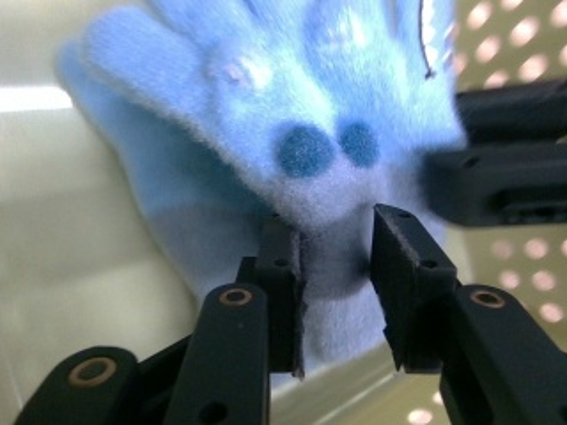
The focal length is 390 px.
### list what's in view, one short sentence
A fuzzy blue fabric item, black gripper fingers and a beige surface with holes in it.

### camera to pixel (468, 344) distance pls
5.7 centimetres

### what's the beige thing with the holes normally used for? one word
storage

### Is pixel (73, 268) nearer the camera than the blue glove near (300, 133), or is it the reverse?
The blue glove near (300, 133)

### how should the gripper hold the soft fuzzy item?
gently, without snagging the fabric

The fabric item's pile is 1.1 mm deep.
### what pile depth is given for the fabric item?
1.1 mm

